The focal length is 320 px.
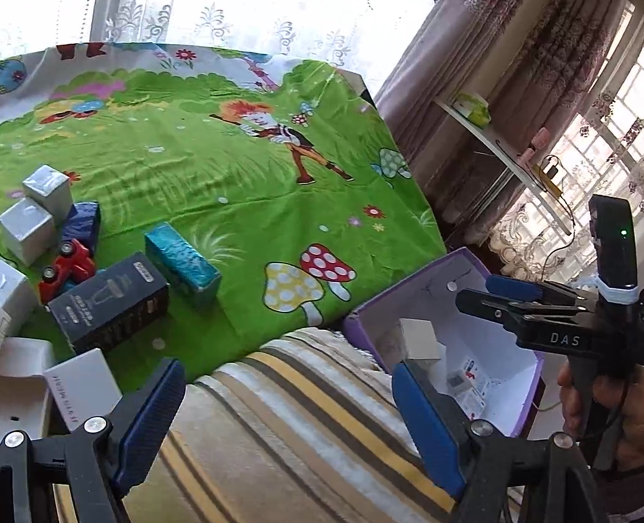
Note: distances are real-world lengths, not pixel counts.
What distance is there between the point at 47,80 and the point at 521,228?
6.730ft

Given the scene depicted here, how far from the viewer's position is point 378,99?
1.036 meters

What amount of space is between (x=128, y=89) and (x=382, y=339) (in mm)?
568

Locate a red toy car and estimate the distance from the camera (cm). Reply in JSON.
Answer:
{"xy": [70, 264], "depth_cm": 18.0}

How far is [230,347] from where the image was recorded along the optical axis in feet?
0.767

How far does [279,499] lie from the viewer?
113 mm

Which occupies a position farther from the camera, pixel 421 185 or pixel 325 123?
pixel 421 185

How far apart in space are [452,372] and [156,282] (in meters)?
0.418

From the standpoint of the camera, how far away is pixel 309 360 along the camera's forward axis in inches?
8.07

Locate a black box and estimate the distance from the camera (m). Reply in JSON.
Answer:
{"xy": [107, 303], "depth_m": 0.171}

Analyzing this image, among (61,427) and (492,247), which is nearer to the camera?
(61,427)

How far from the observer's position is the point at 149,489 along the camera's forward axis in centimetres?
10.1

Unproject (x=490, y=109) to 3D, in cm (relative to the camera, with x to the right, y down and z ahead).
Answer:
(91.9, -81.1, 138.8)

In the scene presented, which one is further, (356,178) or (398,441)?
(356,178)

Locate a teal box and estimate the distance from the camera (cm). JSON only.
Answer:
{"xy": [183, 264], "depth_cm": 22.5}

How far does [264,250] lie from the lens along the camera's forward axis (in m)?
0.313

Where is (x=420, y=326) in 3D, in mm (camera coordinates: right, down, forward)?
(115, 74, 351)

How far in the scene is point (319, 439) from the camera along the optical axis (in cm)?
14.7

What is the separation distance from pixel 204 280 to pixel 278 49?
2.506ft

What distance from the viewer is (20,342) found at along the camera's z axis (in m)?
0.133
